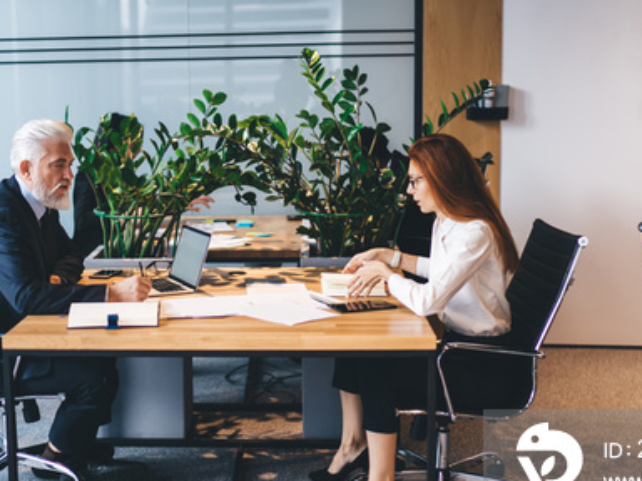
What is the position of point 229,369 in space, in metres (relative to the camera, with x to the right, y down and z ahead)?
(-0.51, 0.72, 5.48)

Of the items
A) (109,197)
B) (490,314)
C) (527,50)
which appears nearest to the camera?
(490,314)

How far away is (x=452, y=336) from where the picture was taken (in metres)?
3.53

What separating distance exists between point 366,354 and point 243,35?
12.0ft

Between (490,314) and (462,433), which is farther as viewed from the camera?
(462,433)

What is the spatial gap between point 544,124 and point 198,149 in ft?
7.93

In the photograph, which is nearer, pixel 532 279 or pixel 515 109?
pixel 532 279

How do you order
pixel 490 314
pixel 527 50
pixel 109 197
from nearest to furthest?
1. pixel 490 314
2. pixel 109 197
3. pixel 527 50

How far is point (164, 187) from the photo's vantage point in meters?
4.15

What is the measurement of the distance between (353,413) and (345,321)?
2.82 ft

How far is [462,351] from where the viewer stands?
348cm

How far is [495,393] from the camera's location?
3.38 meters

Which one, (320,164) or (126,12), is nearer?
(320,164)

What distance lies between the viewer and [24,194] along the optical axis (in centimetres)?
363

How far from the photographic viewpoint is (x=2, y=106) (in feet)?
20.5

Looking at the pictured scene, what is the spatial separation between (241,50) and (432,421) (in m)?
3.69

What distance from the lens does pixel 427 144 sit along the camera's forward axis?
3512mm

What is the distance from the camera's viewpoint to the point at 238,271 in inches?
156

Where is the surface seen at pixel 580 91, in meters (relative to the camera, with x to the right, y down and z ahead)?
(1.48, -0.86, 5.83)

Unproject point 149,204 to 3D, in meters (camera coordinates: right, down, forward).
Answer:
(-0.73, -0.15, 4.15)

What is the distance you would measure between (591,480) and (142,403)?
1.80 meters

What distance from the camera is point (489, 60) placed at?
5927 millimetres

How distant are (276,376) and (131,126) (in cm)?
179
